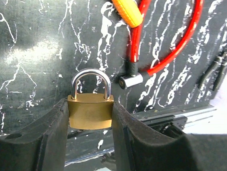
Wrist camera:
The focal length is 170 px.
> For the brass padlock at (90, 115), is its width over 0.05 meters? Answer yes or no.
No.
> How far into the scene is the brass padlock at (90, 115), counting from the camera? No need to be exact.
14 centimeters.
